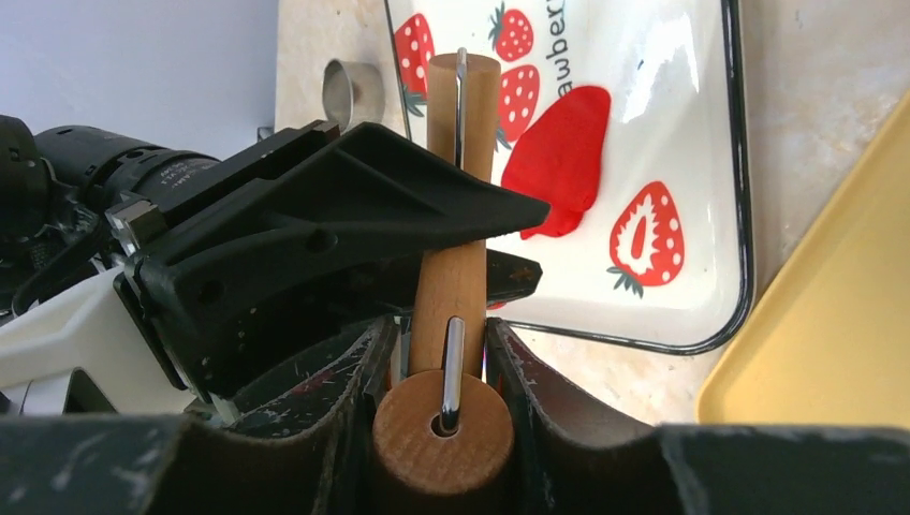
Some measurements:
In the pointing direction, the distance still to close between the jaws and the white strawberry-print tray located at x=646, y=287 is 8 centimetres.
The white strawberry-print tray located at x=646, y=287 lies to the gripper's right.
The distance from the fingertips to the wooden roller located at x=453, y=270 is 2 centimetres.
